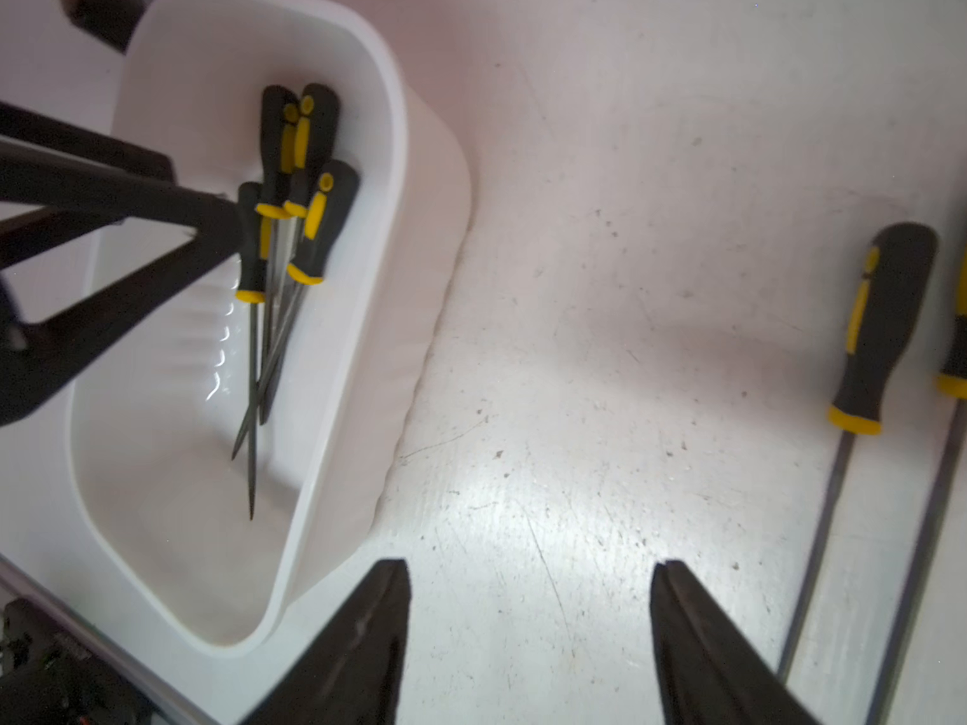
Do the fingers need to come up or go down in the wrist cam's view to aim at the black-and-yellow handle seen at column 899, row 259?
up
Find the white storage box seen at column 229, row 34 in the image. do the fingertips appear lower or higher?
lower
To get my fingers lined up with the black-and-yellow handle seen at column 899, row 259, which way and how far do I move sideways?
right by 11.0cm
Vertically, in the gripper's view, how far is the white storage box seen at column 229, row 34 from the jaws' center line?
up by 11.9cm
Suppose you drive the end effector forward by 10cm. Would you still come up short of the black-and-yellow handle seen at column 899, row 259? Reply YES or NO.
NO
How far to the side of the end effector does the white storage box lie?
left by 14.6cm
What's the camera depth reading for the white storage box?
19.9cm
